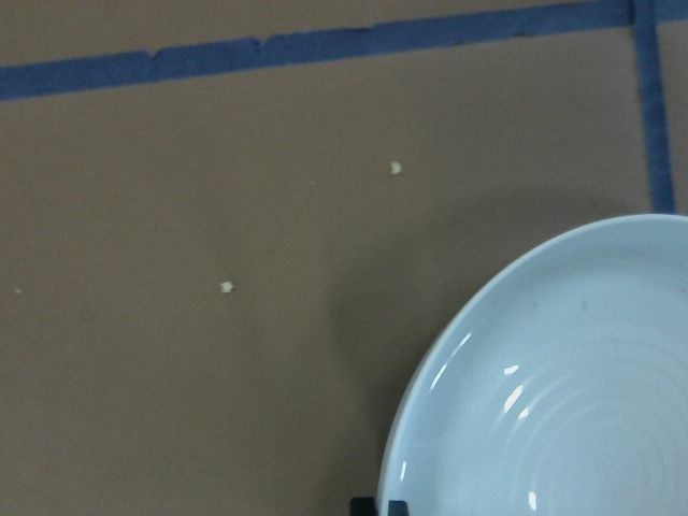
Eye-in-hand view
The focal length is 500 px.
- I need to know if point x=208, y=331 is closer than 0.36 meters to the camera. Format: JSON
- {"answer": true}
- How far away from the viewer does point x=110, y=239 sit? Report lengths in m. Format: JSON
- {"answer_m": 0.152}
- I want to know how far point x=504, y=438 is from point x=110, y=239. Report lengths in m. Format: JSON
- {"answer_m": 0.138}
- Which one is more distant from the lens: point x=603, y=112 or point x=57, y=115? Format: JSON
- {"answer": "point x=603, y=112"}
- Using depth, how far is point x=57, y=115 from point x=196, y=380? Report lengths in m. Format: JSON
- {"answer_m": 0.090}
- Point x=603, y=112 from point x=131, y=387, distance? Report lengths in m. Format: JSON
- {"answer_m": 0.183}
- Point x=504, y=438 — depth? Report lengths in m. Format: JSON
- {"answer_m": 0.159}
